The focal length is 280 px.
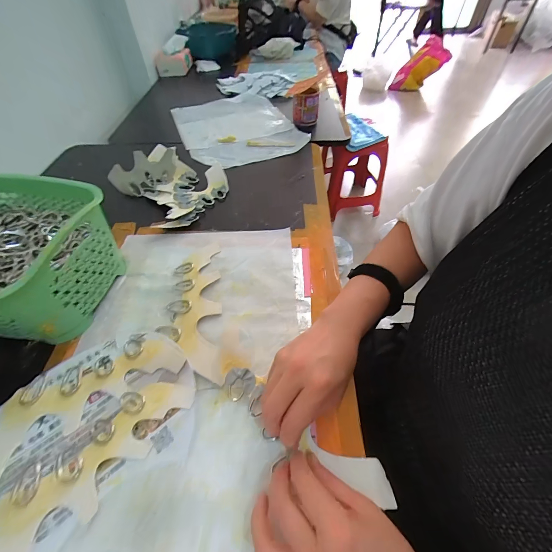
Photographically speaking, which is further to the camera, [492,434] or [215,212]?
[215,212]

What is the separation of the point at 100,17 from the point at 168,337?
1010 mm

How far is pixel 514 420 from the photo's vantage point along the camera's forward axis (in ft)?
0.650

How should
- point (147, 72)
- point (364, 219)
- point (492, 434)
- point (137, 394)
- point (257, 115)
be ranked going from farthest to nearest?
point (364, 219) > point (147, 72) > point (257, 115) > point (137, 394) > point (492, 434)

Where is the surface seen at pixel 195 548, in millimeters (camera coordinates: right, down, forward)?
(-66, 222, 232)

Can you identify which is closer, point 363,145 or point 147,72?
point 147,72

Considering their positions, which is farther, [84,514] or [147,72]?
[147,72]

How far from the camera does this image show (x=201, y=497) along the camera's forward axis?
252 millimetres

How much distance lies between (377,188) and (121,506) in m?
1.685

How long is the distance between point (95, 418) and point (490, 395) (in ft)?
1.183

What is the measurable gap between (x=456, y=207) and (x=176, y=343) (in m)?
0.343

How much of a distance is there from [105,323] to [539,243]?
43.4cm

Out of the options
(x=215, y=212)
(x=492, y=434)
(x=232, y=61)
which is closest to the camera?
(x=492, y=434)

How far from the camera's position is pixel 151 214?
1.722 ft

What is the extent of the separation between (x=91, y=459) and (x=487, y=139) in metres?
0.465

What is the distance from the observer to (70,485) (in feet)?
0.831

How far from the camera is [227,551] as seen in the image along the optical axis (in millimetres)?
230

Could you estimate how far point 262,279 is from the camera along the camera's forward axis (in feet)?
1.330

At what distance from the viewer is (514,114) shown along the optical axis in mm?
233

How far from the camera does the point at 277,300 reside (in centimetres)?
38.2

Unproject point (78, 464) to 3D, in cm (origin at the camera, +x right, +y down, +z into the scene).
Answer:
(-18.3, 17.5, 26.4)

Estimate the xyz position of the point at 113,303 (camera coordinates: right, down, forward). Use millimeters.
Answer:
(-217, 37, 380)

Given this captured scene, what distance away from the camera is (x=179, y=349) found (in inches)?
13.04
